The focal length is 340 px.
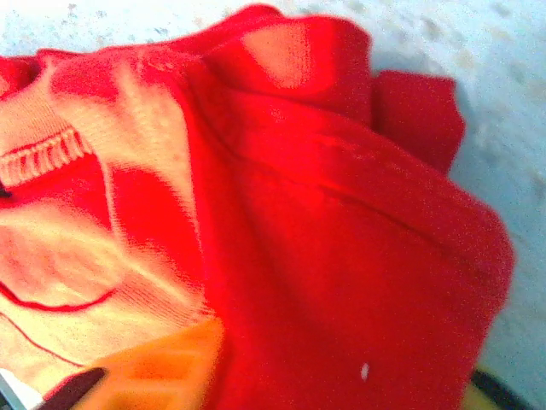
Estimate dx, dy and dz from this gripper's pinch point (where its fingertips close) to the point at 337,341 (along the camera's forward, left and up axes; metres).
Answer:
(-0.019, -0.013, 0.005)

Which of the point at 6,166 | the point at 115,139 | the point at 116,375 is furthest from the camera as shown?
the point at 6,166

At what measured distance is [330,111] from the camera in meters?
0.07

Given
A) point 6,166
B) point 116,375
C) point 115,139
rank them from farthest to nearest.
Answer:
point 6,166, point 115,139, point 116,375

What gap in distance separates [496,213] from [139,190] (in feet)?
0.28

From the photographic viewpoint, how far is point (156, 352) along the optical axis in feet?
0.23

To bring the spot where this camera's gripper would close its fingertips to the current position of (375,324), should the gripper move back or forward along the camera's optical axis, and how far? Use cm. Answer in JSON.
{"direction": "back", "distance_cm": 2.1}

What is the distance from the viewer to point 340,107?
7.0 cm

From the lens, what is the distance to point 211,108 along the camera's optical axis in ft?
0.26

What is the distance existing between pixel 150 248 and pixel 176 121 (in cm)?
3.8

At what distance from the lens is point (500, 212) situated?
0.207ft

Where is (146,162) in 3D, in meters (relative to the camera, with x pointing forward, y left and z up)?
(0.091, 0.035, 0.012)

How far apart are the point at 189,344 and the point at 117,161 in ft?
0.18

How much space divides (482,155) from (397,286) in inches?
1.20

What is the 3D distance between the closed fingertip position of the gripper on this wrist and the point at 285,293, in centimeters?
2.1

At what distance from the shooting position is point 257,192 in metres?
0.08

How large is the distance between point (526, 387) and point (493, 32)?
0.07 metres

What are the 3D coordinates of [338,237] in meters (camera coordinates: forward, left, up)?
(0.073, -0.014, -0.006)

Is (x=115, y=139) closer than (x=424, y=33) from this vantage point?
No

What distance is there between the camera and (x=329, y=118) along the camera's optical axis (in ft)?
0.23

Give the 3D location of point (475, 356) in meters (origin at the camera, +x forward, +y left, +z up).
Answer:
(0.067, -0.041, -0.030)

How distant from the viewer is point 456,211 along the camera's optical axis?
66 millimetres

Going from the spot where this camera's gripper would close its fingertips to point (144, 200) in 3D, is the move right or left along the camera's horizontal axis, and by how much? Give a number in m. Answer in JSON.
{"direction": "left", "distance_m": 0.038}

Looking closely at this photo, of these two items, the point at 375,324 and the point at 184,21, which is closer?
the point at 375,324

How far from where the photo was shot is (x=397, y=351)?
0.225 feet

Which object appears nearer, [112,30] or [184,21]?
[184,21]

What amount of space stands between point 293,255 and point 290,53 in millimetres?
45
